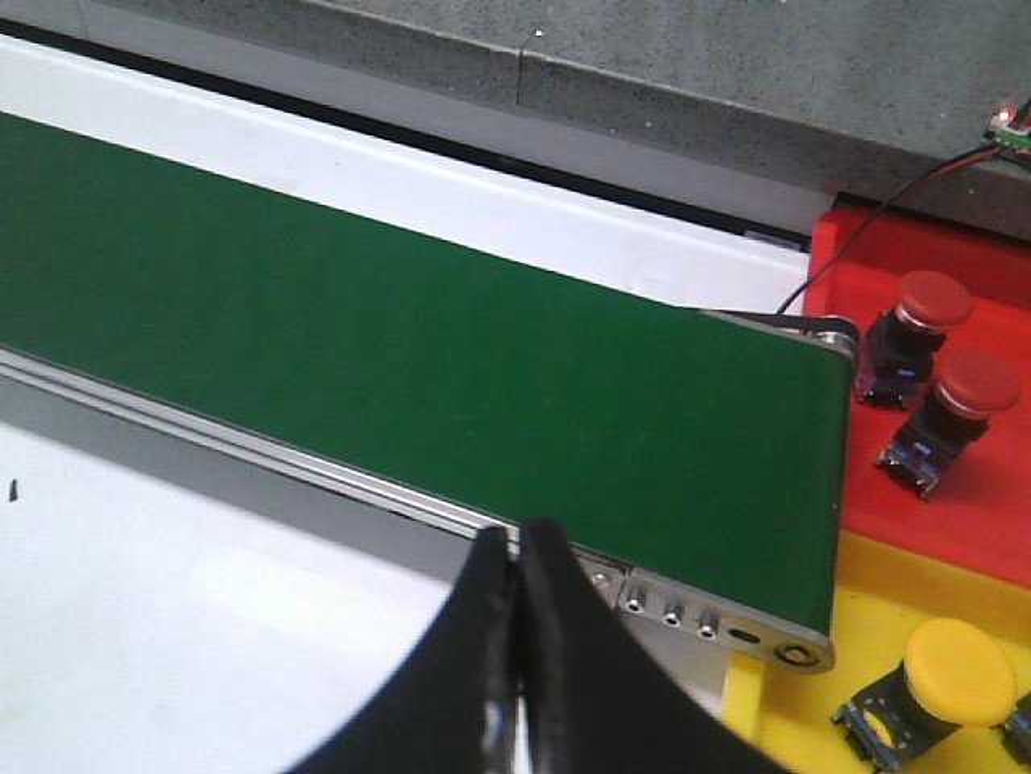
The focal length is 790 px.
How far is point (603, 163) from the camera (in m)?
0.566
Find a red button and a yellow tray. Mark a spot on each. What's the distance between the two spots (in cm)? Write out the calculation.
Red button: pixel (931, 297), depth: about 41.2 cm
Yellow tray: pixel (893, 589), depth: about 37.7 cm
Gap in the image plane: about 14.5 cm
Depth gap = 41.2 - 37.7 = 3.5 cm
Total distance = sqrt(gap in the image plane^2 + depth gap^2) = sqrt(14.5^2 + 3.5^2) = 14.9 cm
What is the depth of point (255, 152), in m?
0.585
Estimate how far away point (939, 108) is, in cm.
49.9
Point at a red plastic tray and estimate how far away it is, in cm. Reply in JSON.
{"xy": [975, 520], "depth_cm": 41.4}
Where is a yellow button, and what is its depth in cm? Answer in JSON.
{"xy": [960, 676], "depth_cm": 28.1}
